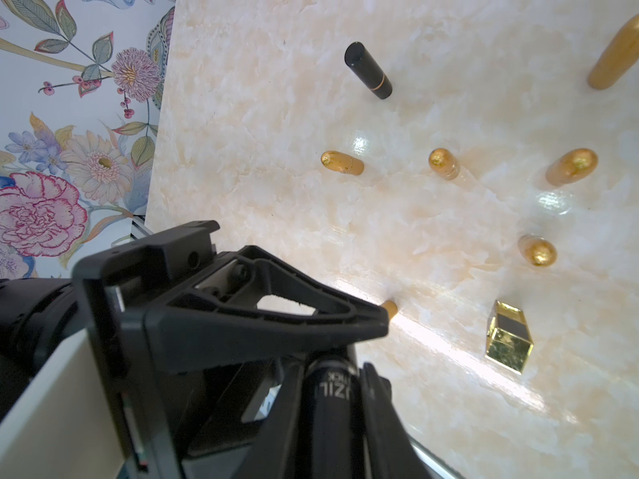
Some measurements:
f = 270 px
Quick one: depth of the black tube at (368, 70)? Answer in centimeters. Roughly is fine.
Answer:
approx. 23 centimeters
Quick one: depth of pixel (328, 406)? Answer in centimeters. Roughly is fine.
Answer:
approx. 7 centimeters
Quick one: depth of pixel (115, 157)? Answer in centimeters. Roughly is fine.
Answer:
approx. 57 centimeters
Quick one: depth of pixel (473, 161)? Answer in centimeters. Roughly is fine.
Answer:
approx. 25 centimeters
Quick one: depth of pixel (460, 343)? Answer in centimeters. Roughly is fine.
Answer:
approx. 26 centimeters
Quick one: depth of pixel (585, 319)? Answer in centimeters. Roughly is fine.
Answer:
approx. 21 centimeters
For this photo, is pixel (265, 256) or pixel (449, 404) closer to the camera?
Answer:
pixel (265, 256)
